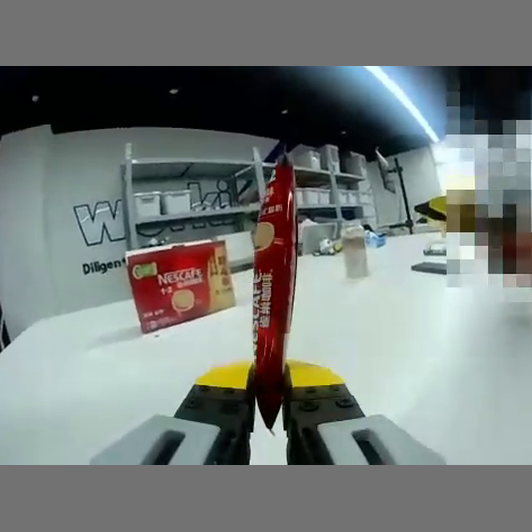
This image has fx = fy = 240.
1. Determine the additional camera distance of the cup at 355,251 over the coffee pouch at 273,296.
Around 0.58 m.
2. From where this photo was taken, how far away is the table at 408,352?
Around 0.24 m.
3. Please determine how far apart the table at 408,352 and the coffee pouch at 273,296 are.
Around 0.24 m.
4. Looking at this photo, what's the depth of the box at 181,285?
Around 0.51 m.
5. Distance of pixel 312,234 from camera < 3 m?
Yes.
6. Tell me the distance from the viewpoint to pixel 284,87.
Around 2.20 m.
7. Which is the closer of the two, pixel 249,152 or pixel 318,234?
Pixel 318,234.
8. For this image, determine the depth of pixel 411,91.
Around 2.05 m.
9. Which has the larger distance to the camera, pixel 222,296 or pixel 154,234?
Pixel 154,234.
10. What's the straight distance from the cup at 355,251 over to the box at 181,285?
Around 0.49 m.
